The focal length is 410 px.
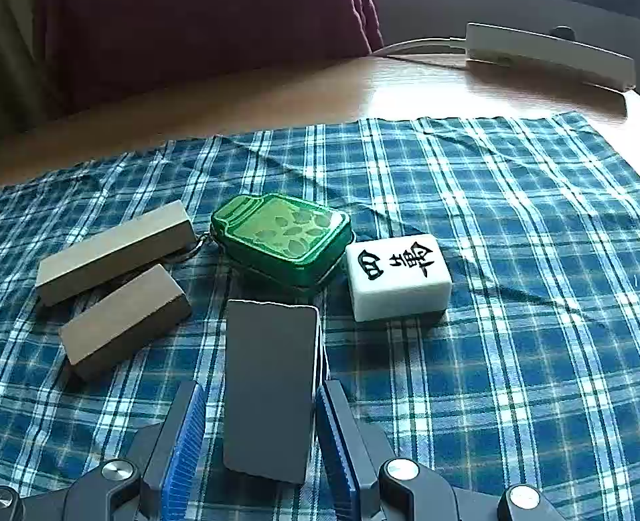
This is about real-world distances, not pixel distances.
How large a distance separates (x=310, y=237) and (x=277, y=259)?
18mm

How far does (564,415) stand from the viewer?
125mm

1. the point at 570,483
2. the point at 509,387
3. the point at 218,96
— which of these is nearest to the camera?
the point at 570,483

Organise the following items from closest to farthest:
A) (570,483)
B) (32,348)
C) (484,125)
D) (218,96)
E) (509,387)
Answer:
(570,483) < (509,387) < (32,348) < (484,125) < (218,96)

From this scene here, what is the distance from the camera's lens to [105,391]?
0.15 meters

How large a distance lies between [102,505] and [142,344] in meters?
0.11

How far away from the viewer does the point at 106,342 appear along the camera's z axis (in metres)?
0.15

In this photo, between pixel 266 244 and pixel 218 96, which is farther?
pixel 218 96

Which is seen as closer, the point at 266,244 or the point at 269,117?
the point at 266,244

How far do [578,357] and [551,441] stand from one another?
0.129 ft

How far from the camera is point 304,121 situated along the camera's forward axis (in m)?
0.30

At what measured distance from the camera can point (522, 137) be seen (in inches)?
10.32

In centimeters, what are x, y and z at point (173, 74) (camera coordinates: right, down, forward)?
(-17.7, -23.7, 45.5)

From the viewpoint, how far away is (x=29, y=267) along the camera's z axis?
8.33 inches

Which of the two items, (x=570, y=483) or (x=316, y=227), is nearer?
(x=570, y=483)

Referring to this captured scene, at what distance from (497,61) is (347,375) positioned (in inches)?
14.80

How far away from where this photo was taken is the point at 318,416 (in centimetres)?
10.6

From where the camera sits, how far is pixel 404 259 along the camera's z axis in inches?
6.37

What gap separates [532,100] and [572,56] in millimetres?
95

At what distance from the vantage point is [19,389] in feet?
0.49

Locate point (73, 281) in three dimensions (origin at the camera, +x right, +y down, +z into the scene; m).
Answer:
(-0.125, 0.010, 0.183)

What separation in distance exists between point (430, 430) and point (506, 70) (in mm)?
380

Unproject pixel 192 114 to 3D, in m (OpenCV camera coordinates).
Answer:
(-0.114, -0.136, 0.349)
